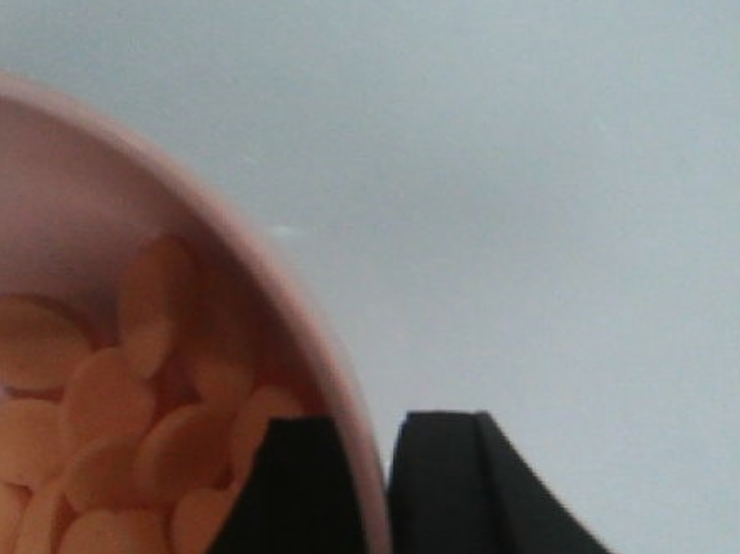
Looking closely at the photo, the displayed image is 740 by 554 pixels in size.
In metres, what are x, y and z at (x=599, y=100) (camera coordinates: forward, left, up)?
(0.244, -0.068, 0.053)

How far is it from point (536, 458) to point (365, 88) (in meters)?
0.122

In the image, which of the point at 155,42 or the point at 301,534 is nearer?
the point at 301,534

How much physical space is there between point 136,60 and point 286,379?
15.0cm

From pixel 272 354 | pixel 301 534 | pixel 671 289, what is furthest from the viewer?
pixel 671 289

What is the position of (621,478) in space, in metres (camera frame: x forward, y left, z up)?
(0.243, -0.074, -0.059)

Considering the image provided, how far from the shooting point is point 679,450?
24.3 cm

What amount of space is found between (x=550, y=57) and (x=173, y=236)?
14.6 cm

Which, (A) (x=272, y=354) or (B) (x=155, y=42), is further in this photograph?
(B) (x=155, y=42)

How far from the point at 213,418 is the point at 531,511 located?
75 millimetres

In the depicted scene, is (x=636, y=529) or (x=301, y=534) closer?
(x=301, y=534)

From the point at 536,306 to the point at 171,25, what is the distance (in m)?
0.141

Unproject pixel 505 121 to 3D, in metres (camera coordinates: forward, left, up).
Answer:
(0.245, -0.041, 0.047)

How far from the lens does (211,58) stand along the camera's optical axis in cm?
25.0

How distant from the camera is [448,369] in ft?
0.799

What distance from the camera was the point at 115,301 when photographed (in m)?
0.153

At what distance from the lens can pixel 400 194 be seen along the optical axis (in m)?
0.246

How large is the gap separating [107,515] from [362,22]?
16.1 cm

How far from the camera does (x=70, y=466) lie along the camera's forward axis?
152 mm

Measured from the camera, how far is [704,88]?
0.242 metres

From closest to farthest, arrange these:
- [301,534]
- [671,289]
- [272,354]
[301,534], [272,354], [671,289]

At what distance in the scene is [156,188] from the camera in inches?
9.79

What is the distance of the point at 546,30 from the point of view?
0.244 meters
